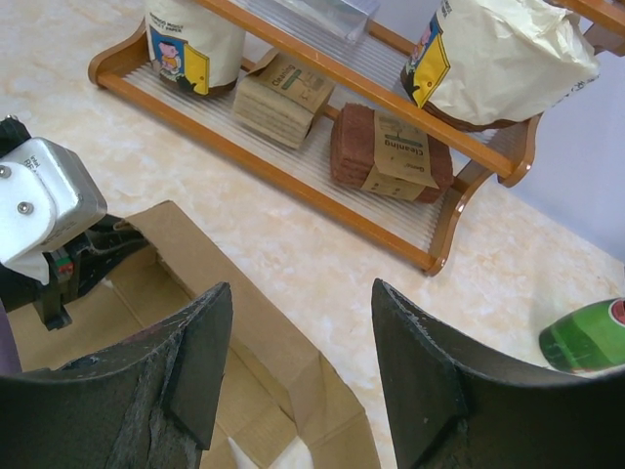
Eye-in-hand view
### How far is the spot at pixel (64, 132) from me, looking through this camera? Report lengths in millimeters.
435 millimeters.

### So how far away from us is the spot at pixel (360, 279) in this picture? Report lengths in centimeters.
44.7 centimeters.

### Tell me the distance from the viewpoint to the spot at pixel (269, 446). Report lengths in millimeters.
322 millimeters.

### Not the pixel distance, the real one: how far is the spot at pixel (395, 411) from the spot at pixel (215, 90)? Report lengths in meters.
0.489 meters.

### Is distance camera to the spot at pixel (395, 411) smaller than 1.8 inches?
No.

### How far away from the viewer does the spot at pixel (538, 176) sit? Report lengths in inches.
24.0 inches.

